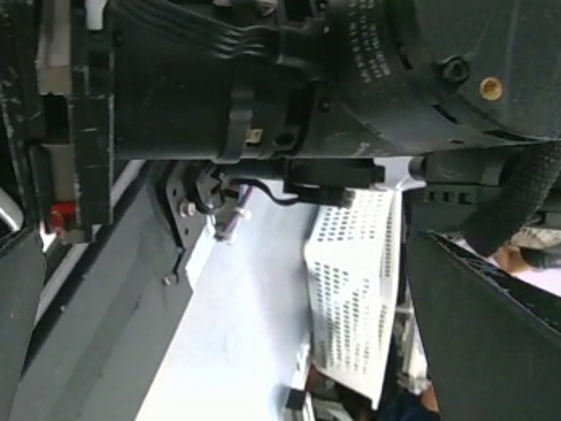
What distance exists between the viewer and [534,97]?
119mm

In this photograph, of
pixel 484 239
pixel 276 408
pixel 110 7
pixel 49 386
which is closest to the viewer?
pixel 110 7

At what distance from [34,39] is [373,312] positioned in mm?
755

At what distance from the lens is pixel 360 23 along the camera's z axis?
139mm

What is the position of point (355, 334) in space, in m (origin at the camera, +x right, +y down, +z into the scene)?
(0.102, 0.171, 0.902)

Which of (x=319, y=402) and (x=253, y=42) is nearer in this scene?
(x=253, y=42)

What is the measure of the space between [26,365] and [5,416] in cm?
22.1

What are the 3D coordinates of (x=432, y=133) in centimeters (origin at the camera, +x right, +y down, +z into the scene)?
(3.5, -1.8, 14.8)

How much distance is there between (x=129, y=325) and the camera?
16.60 inches

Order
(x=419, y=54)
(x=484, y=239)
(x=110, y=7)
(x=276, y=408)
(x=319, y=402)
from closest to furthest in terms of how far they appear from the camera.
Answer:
1. (x=419, y=54)
2. (x=110, y=7)
3. (x=484, y=239)
4. (x=276, y=408)
5. (x=319, y=402)

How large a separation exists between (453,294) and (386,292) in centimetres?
104.3

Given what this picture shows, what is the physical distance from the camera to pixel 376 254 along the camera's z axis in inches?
31.63

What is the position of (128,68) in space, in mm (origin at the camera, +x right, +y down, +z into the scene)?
(-39, -37, 159)

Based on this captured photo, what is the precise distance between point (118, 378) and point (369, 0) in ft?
1.129

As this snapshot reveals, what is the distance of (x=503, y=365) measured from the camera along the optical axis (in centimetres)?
10.0

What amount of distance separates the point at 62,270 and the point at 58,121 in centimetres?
21.8

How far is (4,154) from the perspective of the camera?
0.173 m

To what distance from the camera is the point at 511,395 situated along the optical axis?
9.8cm

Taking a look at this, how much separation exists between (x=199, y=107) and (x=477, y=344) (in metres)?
0.094

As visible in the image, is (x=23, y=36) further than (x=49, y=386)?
No

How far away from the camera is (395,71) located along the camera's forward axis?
13.2cm

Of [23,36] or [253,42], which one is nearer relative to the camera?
[23,36]

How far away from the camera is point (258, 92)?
0.558ft
